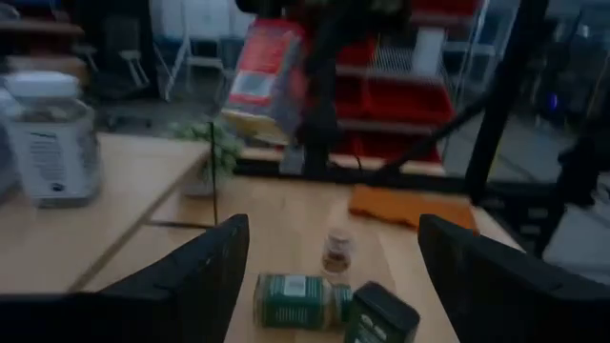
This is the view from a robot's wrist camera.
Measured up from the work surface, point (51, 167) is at 19.8 centimetres.
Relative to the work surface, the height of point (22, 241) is 15.7 centimetres.
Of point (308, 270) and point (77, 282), point (308, 270) is lower.
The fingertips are 24.5 centimetres off the work surface.
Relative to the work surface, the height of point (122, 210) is 15.5 centimetres.
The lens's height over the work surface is 30.9 centimetres.
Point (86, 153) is 20.0 centimetres above the work surface.
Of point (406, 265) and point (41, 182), point (41, 182) is higher.
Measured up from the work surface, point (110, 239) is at 15.6 centimetres.
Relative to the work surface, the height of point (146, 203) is 15.4 centimetres.
